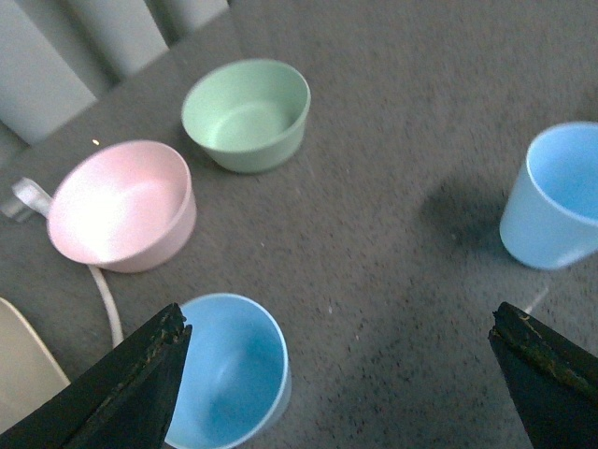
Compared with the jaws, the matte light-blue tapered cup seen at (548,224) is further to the right in the image.
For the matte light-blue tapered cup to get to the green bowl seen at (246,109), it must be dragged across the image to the left.
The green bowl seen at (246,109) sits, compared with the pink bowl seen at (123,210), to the right in the photo.
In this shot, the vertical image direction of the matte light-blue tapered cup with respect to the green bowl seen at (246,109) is down.
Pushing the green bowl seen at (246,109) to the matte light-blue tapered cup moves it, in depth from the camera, closer
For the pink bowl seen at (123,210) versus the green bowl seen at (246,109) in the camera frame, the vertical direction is down.
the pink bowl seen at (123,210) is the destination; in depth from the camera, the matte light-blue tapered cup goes farther
